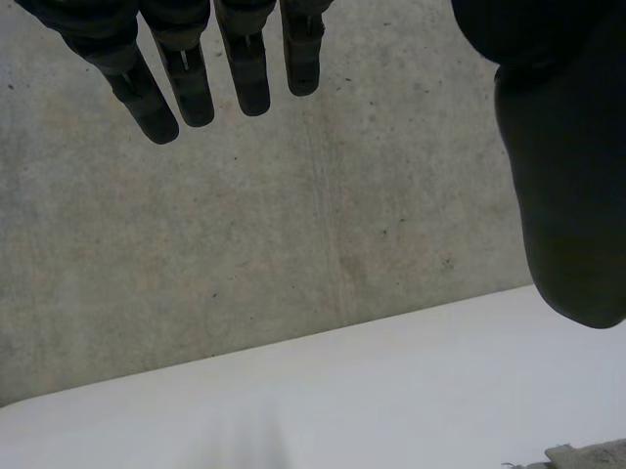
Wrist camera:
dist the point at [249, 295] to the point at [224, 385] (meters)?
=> 0.169
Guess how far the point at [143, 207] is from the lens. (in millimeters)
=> 607
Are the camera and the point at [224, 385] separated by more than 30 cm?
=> yes
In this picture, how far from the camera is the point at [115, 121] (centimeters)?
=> 59.5
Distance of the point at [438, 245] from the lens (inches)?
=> 27.7
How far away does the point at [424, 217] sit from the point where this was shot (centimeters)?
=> 69.7
